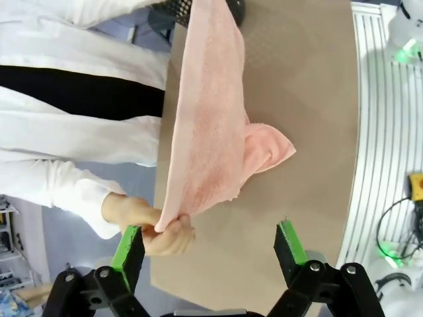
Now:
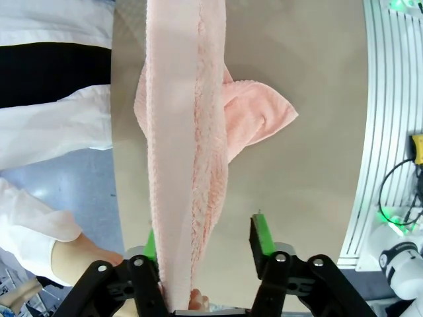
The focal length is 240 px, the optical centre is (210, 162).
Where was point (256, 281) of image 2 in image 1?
[255, 292]
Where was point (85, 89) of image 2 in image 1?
[142, 117]
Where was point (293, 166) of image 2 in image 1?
[292, 192]
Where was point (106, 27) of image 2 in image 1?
[162, 73]
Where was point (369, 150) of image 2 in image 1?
[368, 188]
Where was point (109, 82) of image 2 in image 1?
[161, 116]
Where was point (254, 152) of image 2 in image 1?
[262, 179]
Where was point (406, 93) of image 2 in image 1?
[405, 136]
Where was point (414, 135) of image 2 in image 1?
[412, 174]
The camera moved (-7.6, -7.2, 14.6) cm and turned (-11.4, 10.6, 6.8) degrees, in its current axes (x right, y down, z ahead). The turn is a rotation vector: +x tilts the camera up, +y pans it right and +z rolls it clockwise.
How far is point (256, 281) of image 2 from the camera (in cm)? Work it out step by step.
Same point in image 1: (255, 292)
Lens distortion: too large to triangulate
Depth by eye ≈ 58.1 cm
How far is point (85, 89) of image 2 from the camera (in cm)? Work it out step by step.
Same point in image 1: (142, 117)
Lens distortion: too large to triangulate
Depth by eye ≈ 46.0 cm
